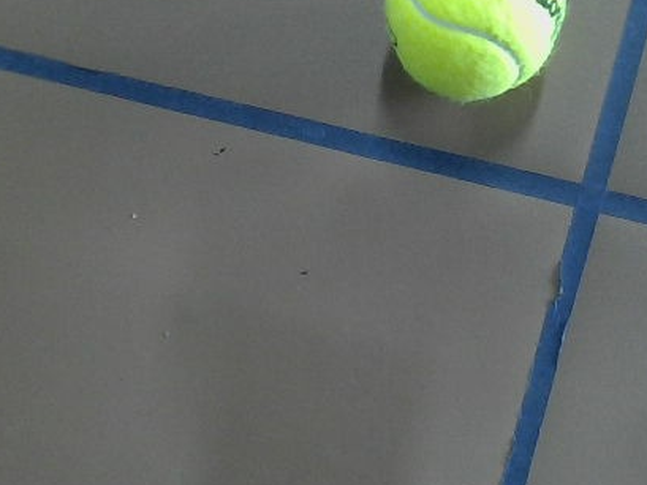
[INFO] camera depth of the spot at [293, 98]: 32.5 cm.
[INFO] the spot at [125, 33] depth from viewpoint: 34.1 cm.
[INFO] the spot at [138, 33] distance from viewpoint: 34.0 cm.
[INFO] straight-line distance the spot at [283, 177] to the spot at [138, 33]: 9.2 cm.
[INFO] est. distance the spot at [598, 275] to the spot at [293, 98]: 15.1 cm.
[INFO] the spot at [598, 275] camera depth: 29.5 cm.
[INFO] the spot at [344, 264] depth (from camera): 31.6 cm.
